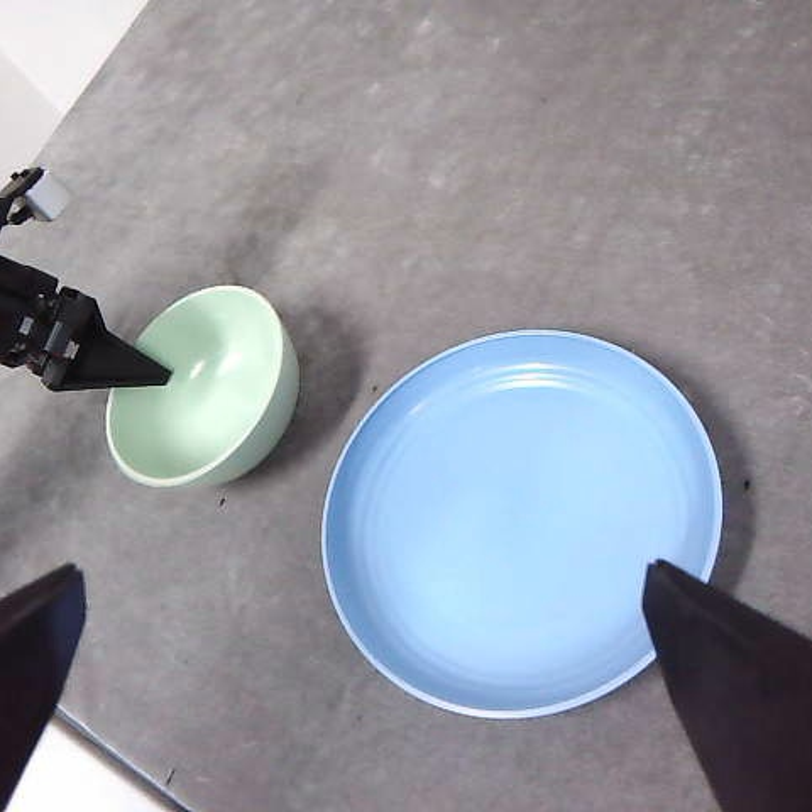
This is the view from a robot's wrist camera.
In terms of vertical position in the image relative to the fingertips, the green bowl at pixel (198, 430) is further up.
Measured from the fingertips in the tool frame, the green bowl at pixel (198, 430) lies 0.110 m left, 0.129 m down and 0.364 m forward.
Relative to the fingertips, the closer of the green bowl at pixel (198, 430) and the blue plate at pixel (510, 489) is the blue plate.
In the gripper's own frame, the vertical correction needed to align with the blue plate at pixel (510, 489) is 0.115 m down.
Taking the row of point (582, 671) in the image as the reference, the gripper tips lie above it.
